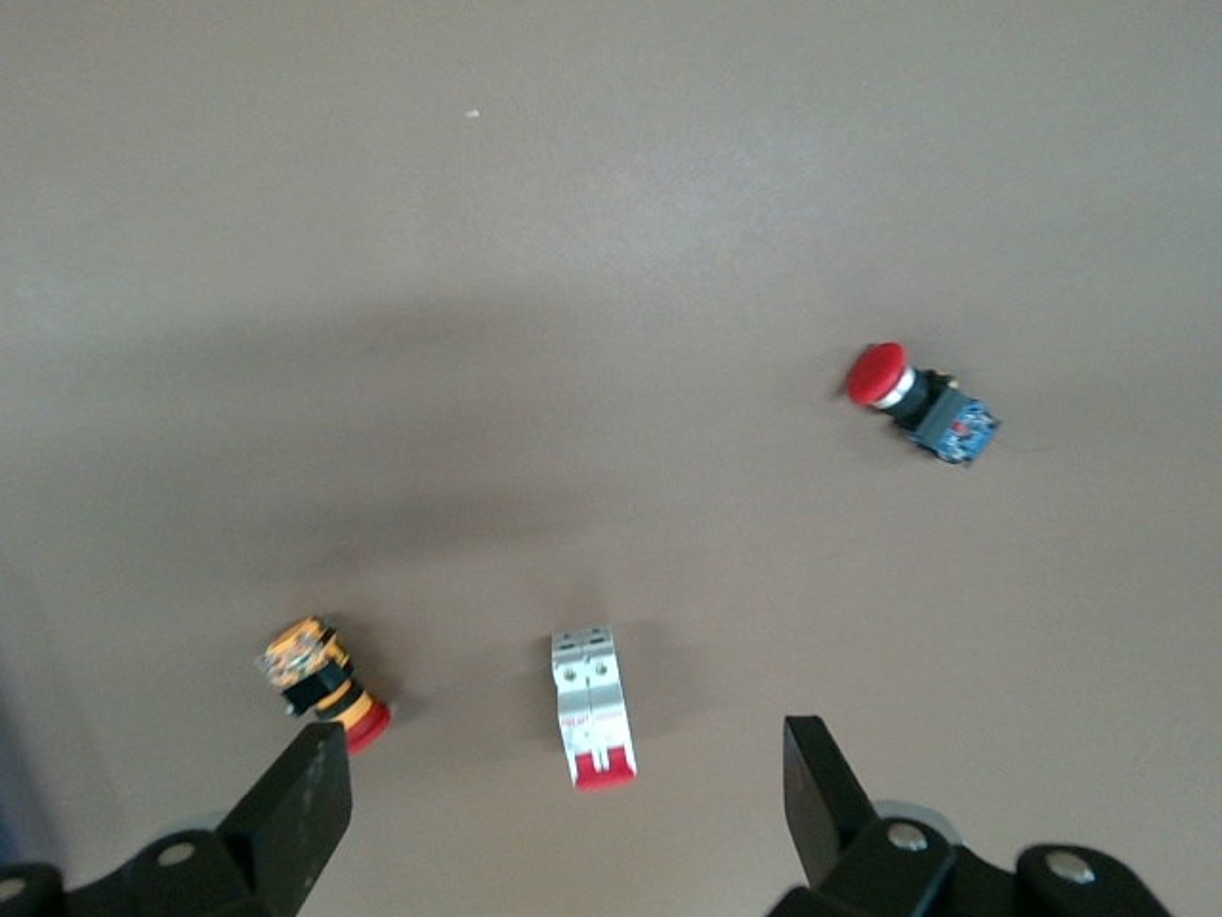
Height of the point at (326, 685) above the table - 2.8 cm.
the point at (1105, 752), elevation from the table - 0.0 cm.
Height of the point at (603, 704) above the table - 5.6 cm.
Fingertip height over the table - 26.0 cm.
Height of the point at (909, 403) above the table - 2.8 cm.
